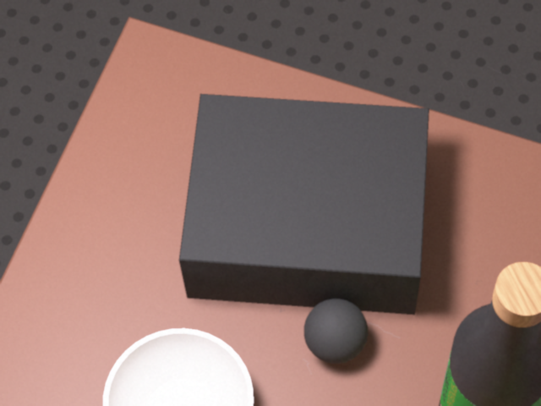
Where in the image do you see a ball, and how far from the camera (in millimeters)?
(336, 331), 967 millimeters

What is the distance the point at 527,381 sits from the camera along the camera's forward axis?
32.81 inches

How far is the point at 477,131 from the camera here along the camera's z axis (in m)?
1.075

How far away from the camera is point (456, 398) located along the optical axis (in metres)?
0.885

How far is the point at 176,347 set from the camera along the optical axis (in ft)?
3.235

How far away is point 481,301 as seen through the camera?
40.07 inches

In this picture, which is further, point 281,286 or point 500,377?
point 281,286

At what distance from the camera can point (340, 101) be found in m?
1.089

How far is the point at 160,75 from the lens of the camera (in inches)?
43.45

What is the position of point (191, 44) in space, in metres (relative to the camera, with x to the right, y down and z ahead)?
(-0.059, -0.118, 1.115)

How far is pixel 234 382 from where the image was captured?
38.49 inches

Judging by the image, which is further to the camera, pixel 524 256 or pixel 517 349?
pixel 524 256

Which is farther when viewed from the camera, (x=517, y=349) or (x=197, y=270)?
(x=197, y=270)

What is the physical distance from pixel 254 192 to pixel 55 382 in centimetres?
18.6

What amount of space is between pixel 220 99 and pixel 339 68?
80.1 cm

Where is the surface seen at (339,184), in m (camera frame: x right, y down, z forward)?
(0.046, -0.012, 0.985)

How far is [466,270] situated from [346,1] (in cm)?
87.0

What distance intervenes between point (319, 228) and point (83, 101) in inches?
34.36
